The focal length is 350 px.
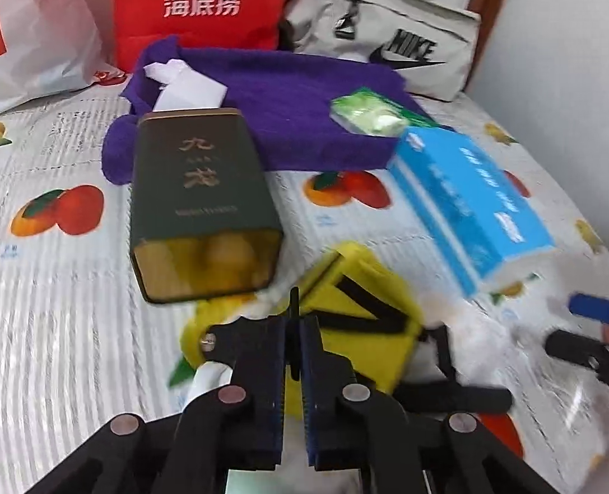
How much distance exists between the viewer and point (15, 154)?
240 millimetres

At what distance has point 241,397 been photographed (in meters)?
0.073

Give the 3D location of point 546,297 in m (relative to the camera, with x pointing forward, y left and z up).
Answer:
(0.275, -0.238, -0.051)

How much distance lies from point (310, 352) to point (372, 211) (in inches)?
8.52

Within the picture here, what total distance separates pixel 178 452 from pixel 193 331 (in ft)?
0.468

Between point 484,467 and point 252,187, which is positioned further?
point 252,187

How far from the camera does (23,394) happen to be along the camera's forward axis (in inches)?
5.22

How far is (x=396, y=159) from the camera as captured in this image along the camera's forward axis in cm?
32.1

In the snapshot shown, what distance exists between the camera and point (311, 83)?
0.433 metres

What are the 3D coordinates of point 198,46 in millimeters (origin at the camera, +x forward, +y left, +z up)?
(388, 140, 267)

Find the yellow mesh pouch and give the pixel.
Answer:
[363, 320]

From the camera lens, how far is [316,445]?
6.4 cm

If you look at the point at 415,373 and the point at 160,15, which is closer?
the point at 415,373

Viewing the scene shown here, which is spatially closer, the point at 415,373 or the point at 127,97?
the point at 415,373

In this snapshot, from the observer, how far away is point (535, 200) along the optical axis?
1.289ft

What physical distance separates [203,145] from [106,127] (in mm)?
173

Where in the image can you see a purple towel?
[296,102]

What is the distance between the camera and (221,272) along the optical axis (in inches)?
7.42

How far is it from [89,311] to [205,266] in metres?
0.084

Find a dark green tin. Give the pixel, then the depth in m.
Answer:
(200,197), 0.172 m
